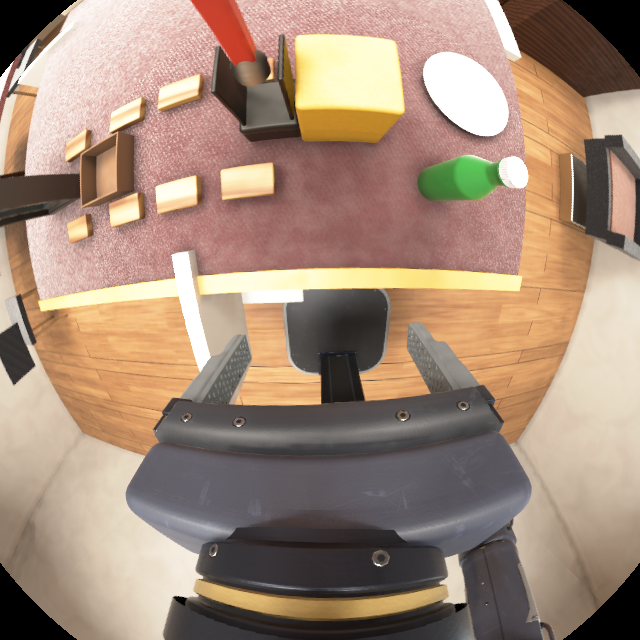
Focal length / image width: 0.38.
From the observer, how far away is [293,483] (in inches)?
1.87

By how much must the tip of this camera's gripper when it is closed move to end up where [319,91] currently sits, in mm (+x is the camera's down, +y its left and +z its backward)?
(-295, 5, -39)

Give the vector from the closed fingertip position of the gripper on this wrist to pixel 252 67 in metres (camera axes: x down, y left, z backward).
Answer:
(-0.289, 0.078, 0.011)

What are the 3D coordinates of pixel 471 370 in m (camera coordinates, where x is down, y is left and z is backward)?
(0.371, -1.113, -1.513)

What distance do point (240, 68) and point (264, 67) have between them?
0.03 m

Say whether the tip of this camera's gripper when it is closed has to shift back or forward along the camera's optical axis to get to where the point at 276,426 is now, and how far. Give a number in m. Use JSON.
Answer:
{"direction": "back", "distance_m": 0.096}

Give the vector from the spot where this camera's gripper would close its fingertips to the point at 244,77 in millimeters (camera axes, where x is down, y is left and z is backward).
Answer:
(-290, 90, -3)

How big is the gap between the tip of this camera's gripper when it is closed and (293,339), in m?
0.94

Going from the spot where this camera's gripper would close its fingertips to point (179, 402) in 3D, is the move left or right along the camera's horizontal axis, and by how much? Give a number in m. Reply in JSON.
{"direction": "left", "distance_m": 0.058}

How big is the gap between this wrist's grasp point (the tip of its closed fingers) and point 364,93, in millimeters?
302

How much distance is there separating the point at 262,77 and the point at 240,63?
40mm

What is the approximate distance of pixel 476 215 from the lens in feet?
1.34

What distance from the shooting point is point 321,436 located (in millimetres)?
62

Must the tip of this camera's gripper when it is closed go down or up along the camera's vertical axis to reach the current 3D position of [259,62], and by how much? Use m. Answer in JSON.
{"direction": "up", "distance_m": 0.295}

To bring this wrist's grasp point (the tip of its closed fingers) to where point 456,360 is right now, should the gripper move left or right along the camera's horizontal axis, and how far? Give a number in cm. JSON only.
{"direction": "right", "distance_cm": 6.4}

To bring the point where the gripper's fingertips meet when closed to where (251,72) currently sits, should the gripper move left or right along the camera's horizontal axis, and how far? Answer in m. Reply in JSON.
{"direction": "left", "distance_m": 0.080}

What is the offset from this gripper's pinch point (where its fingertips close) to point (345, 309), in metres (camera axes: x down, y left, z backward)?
(-0.060, -0.105, -0.873)

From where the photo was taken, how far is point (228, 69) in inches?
6.83

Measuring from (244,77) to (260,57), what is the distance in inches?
1.24

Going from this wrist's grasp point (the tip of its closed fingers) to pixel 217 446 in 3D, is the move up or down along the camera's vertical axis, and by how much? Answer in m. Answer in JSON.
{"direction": "down", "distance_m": 0.022}
